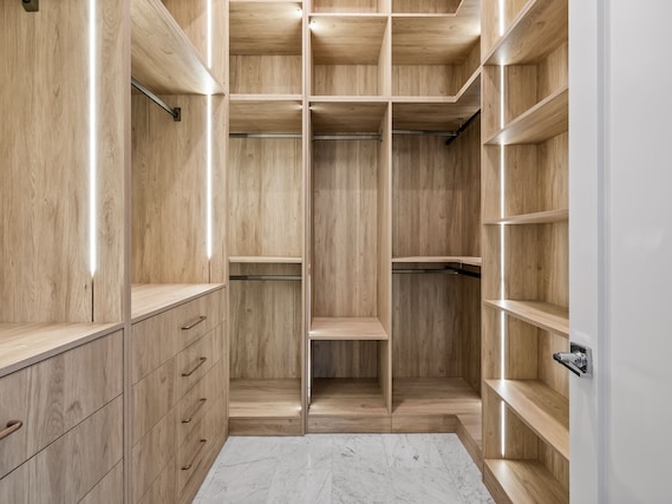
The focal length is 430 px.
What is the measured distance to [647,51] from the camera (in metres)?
0.76

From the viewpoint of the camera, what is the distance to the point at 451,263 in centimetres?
305

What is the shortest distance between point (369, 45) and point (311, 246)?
133 centimetres

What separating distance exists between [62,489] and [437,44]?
281cm

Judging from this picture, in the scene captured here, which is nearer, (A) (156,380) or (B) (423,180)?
(A) (156,380)

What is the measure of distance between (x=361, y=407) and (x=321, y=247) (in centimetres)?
112

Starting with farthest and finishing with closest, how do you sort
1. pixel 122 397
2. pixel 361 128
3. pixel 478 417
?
pixel 361 128 > pixel 478 417 > pixel 122 397

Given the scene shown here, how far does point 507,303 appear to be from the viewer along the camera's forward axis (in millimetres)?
1841

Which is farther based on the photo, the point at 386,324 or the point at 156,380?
the point at 386,324

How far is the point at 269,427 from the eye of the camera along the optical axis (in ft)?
8.03

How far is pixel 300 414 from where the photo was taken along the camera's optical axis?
2.47 m

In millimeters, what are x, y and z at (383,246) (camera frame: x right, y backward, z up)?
(284, -2560, 36)

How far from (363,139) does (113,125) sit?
2006mm

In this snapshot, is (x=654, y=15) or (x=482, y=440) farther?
(x=482, y=440)

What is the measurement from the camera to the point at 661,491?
715mm

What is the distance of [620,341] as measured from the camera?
83 cm

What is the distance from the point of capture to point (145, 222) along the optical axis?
2.20 meters

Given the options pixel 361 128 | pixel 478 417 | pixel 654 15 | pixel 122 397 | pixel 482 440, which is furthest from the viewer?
pixel 361 128

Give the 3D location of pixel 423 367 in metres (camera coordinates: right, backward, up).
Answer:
(0.63, -3.05, -0.83)

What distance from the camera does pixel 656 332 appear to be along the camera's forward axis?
735 mm

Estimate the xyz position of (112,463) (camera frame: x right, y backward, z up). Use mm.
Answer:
(-617, -1195, -585)

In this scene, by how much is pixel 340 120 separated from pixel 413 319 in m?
1.46

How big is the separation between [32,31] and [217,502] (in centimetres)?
183
